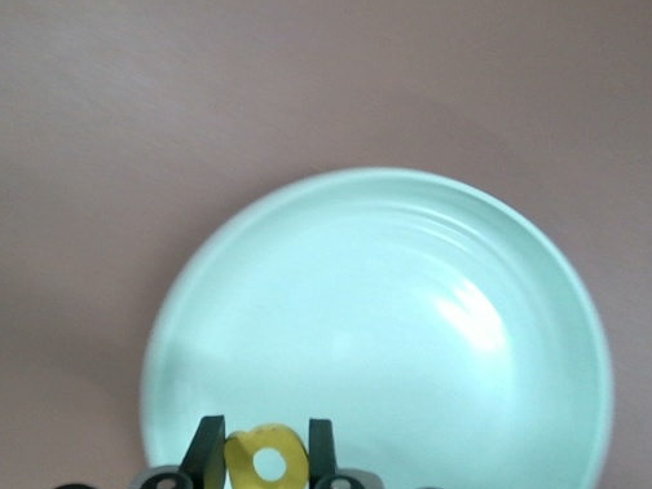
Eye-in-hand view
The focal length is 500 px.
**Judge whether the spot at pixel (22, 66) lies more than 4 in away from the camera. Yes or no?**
yes

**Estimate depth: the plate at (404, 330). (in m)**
0.23 m

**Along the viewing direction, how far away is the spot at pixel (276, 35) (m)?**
0.24 m

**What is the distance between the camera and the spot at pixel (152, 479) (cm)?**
12 cm

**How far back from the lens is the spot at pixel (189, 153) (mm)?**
230 mm

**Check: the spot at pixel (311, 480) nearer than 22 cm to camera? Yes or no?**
yes

